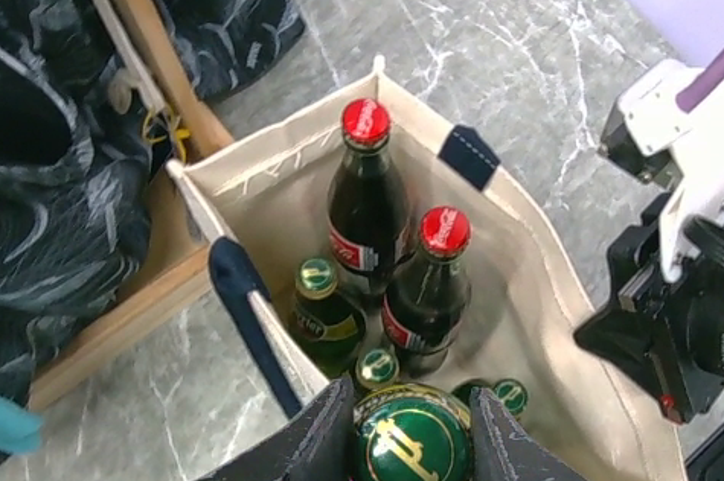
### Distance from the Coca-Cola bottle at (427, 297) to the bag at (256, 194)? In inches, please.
Estimated: 5.3in.

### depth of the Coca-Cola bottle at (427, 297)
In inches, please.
I'd estimate 15.0in.

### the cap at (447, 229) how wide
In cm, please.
2.7cm or so.

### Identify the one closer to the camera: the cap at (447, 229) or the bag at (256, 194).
The cap sits closer.

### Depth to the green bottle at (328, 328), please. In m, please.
Looks like 0.462m.

